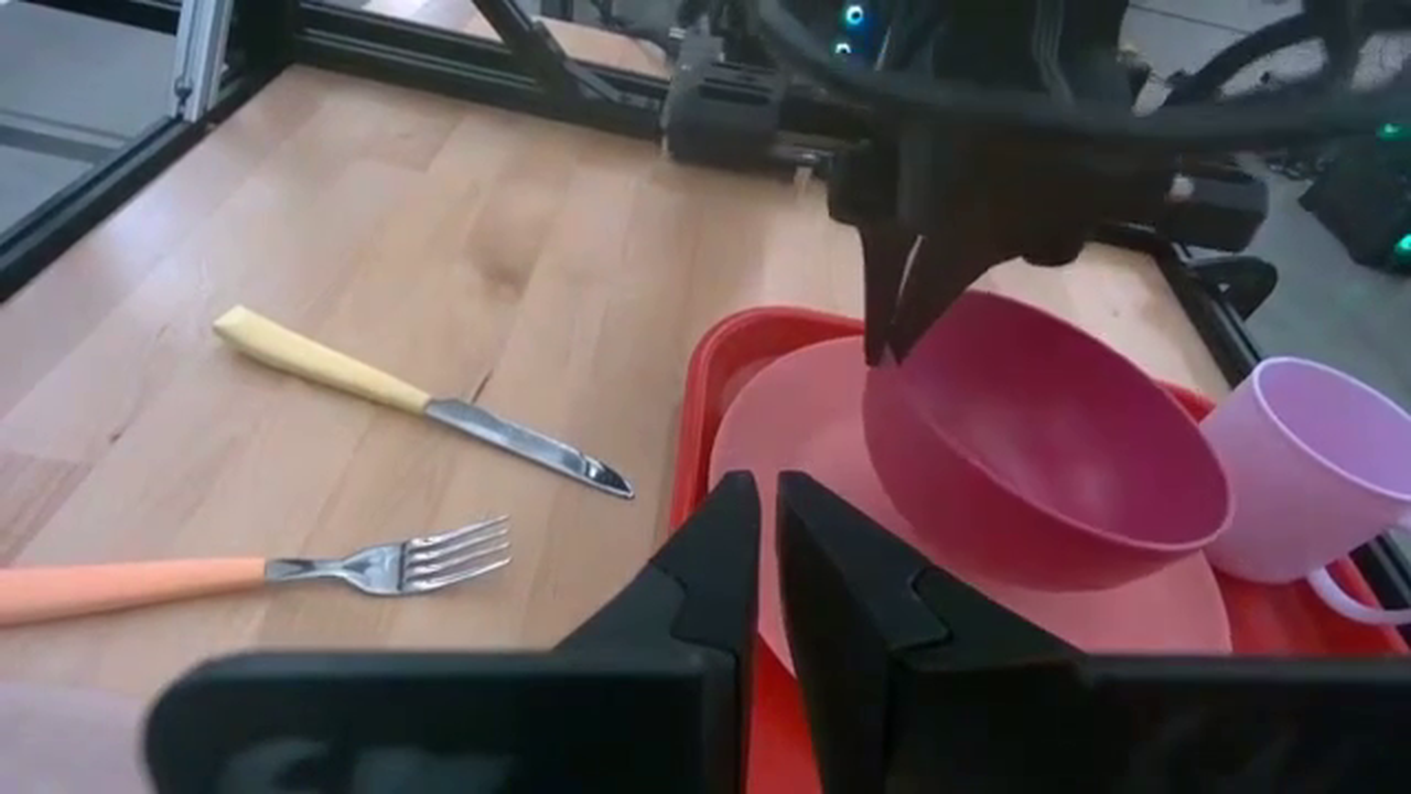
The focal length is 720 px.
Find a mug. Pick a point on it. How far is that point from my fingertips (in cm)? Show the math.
Where the fingertips would meet: at (773, 518), depth ≈ 10.9 cm
Mug: at (1334, 486), depth ≈ 30.8 cm
Ahead = object depth - fingertip depth = 30.8 - 10.9 = 19.9 cm
Right of the fingertips ≈ 26.4 cm
Down from the fingertips ≈ 2.1 cm
Total distance = √(ahead² + right² + down²) = √(19.9² + 26.4² + 2.1²) = 33.1 cm
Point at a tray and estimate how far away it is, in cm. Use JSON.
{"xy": [1286, 625], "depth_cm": 35.6}
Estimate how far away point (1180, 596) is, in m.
0.337
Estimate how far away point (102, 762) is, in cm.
22.1
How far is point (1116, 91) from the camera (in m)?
0.165
